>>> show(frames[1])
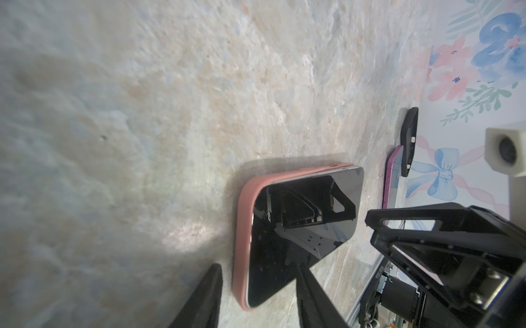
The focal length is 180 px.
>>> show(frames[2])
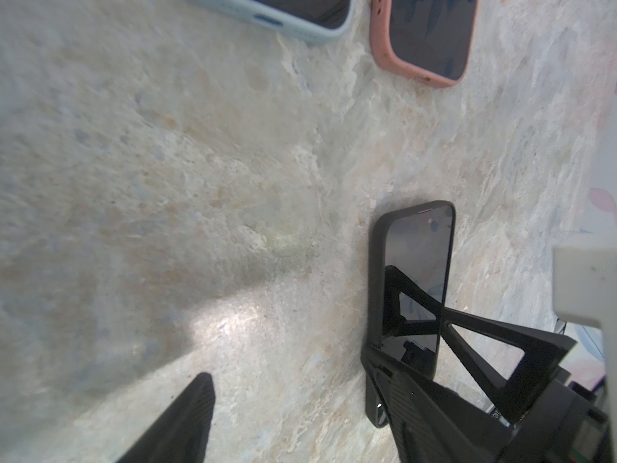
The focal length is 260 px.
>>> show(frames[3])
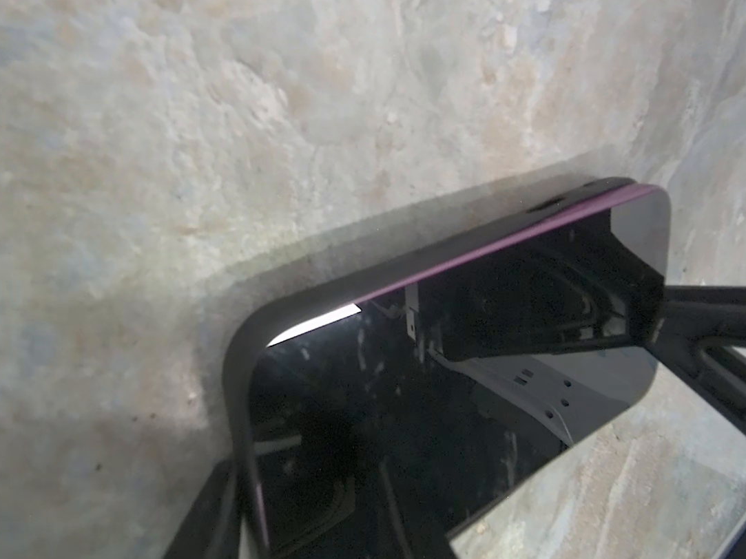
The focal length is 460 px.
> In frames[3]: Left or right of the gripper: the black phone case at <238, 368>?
Left
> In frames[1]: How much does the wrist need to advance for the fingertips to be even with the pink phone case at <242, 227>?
1.1 cm
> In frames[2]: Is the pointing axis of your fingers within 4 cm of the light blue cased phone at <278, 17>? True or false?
False
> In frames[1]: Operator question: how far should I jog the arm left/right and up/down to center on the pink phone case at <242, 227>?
Left: 0.8 cm and up: 1.9 cm
